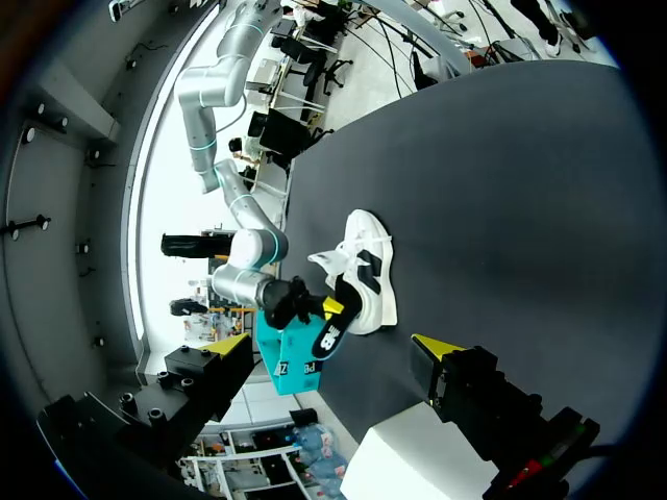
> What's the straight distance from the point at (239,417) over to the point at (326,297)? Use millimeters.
3132mm.
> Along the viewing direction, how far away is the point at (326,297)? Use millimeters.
470mm.
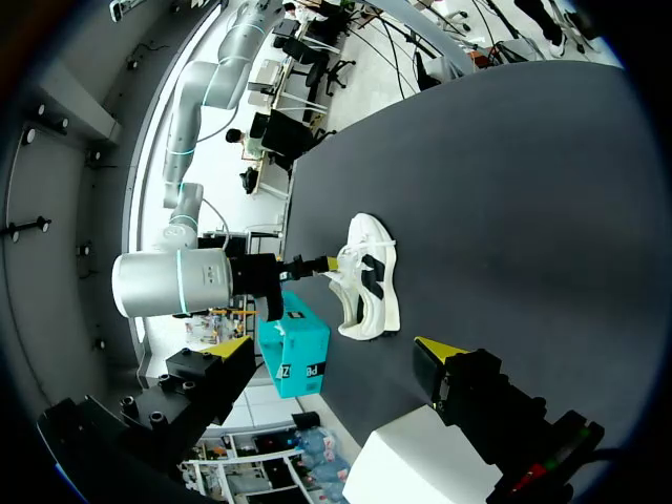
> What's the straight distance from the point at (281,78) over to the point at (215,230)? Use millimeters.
2507mm.
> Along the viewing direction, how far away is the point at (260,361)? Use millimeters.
3604mm.
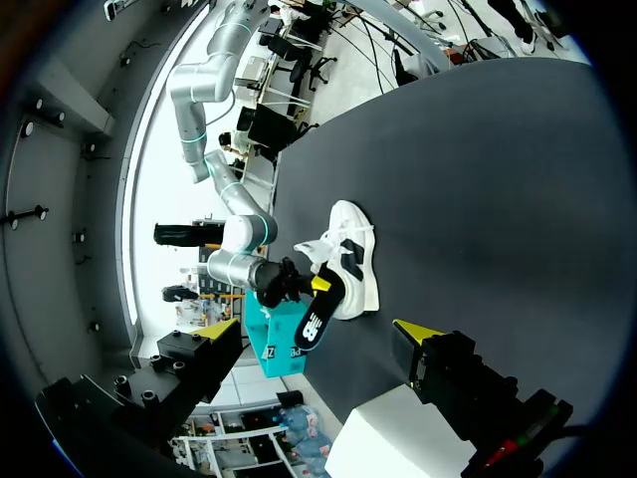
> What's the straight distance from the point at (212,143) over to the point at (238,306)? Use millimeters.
2858mm.
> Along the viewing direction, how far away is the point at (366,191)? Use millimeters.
506mm.
